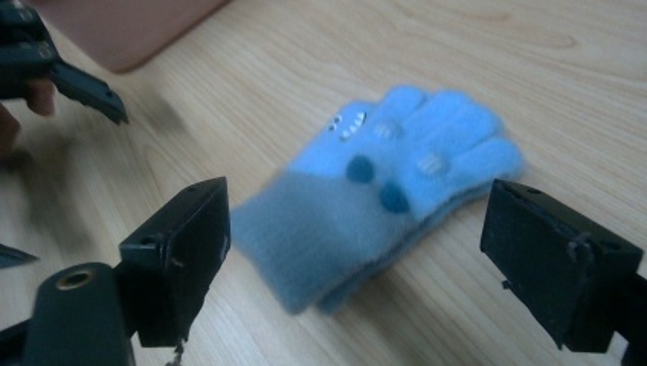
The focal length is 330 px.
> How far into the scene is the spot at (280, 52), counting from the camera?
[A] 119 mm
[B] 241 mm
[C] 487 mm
B
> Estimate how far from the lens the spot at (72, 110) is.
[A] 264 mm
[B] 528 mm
A
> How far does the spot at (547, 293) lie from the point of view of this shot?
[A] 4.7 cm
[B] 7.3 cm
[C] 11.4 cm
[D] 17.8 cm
B
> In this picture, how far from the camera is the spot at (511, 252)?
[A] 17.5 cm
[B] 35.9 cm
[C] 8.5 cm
C
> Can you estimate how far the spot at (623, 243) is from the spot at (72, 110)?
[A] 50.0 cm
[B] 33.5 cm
B
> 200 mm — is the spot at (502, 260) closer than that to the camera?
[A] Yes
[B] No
A
